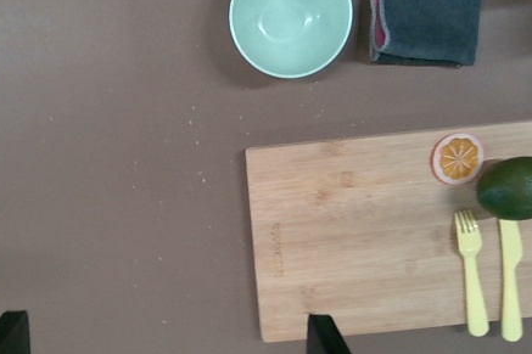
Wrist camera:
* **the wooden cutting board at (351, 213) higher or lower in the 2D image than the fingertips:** higher
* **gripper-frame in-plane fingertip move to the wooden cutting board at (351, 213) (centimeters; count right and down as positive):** (18.0, 4.9)
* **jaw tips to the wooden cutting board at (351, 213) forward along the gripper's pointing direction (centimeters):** 36.1
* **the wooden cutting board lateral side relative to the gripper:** right
